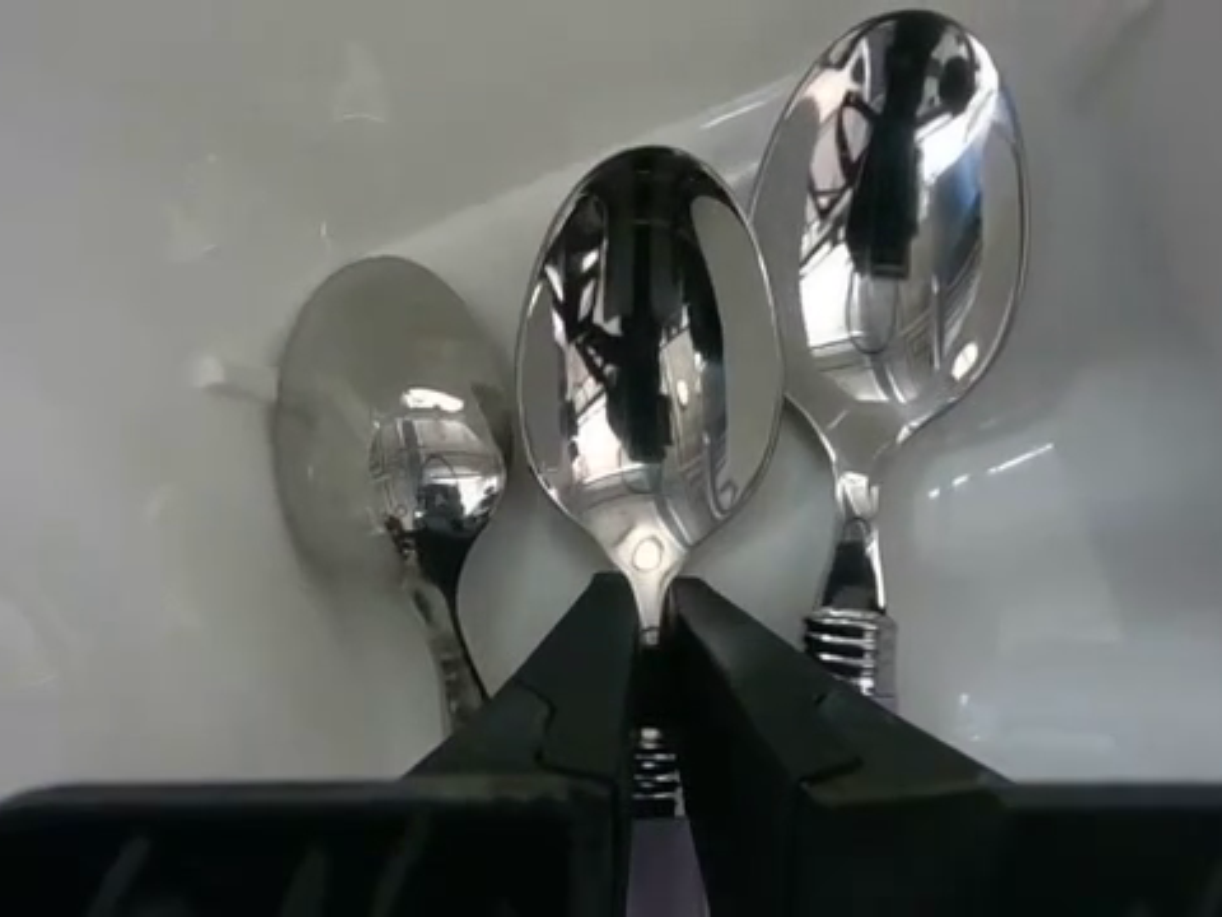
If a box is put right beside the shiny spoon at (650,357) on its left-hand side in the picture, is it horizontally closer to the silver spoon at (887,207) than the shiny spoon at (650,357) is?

No.

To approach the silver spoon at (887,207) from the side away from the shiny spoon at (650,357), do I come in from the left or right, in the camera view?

Right.

